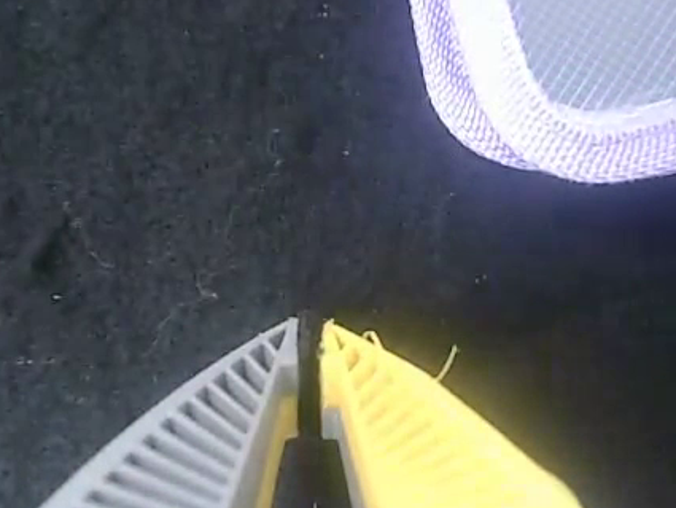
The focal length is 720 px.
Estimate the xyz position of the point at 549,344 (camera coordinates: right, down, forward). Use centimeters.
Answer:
(3.9, 1.7, 13.4)

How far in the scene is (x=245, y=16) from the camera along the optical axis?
0.141 meters

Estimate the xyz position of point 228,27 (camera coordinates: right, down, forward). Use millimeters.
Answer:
(-21, -44, 142)

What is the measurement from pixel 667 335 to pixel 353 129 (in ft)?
0.230

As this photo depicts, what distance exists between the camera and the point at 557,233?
134 millimetres

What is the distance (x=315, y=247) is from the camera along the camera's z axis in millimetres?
137

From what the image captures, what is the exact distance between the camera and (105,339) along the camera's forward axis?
141 millimetres

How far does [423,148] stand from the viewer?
0.448 feet

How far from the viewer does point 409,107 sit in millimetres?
137

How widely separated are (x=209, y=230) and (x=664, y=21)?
0.307 ft

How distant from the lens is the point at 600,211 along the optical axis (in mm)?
133

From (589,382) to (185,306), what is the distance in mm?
77

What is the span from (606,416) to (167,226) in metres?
0.090

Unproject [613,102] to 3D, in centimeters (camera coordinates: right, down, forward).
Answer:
(5.0, -2.8, 12.9)

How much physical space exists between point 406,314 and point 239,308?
32mm

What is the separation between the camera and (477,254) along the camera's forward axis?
136 millimetres

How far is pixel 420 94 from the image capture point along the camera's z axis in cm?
13.6

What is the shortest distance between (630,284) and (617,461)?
1.27 inches
